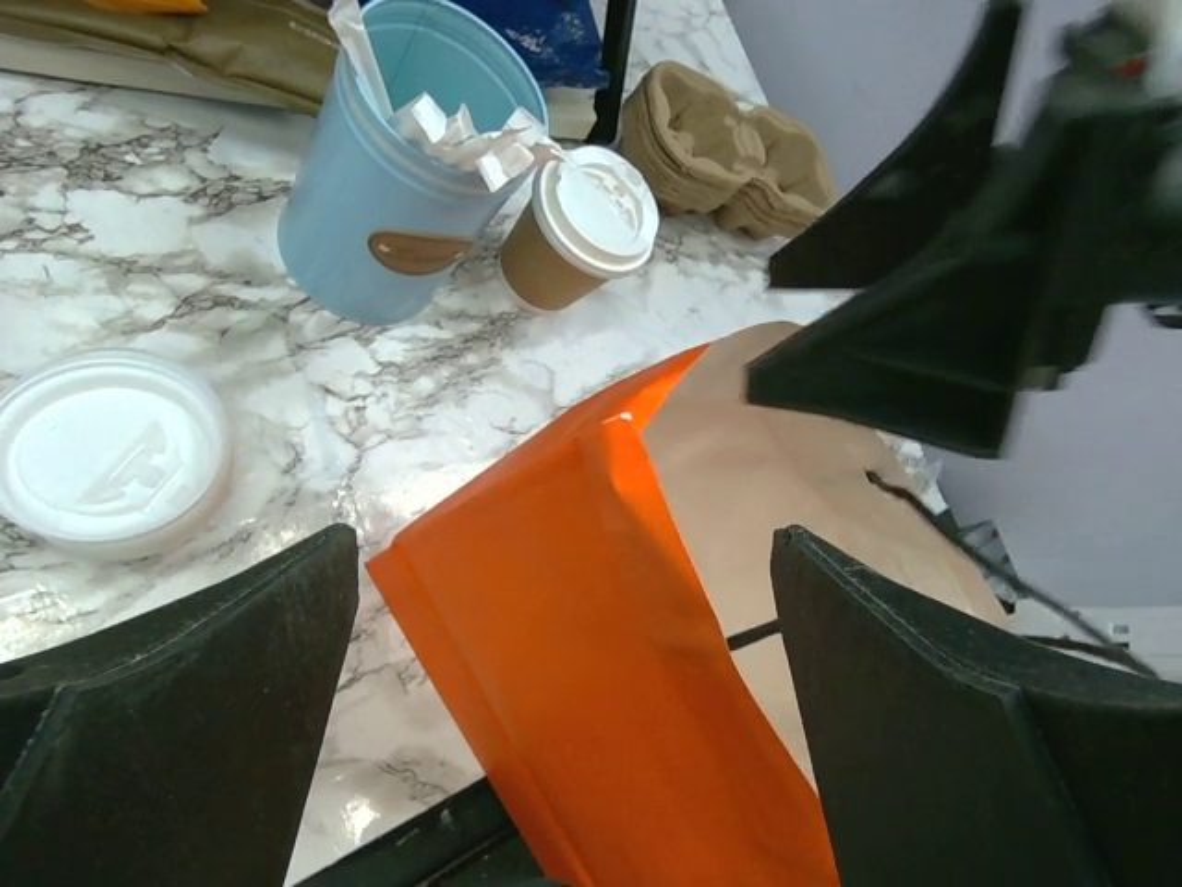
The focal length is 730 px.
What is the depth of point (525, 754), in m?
0.356
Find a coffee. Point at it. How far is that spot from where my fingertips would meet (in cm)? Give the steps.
Where the fingertips would meet: pixel (564, 543), depth: about 14.9 cm
Coffee: pixel (584, 231), depth: about 44.6 cm
Ahead = object depth - fingertip depth = 44.6 - 14.9 = 29.7 cm
Right of the fingertips: about -0.1 cm
Down from the fingertips: about -15.5 cm
Total distance = sqrt(ahead^2 + right^2 + down^2) = sqrt(29.7^2 + (-0.1)^2 + (-15.5)^2) = 33.5 cm
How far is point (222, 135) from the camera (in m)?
0.443
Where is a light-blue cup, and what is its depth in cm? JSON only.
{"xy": [379, 220], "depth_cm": 36.9}
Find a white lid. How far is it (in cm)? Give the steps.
Location: (113, 435)
Edge pixels: (115, 350), (115, 558)
Size in the image = 558 - 350 = 208 px
Real size: about 9.5 cm
Distance from the camera = focal length * real size / size in the image = 730 * 9.5 / 208 = 33.3 cm
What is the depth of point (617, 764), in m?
0.292
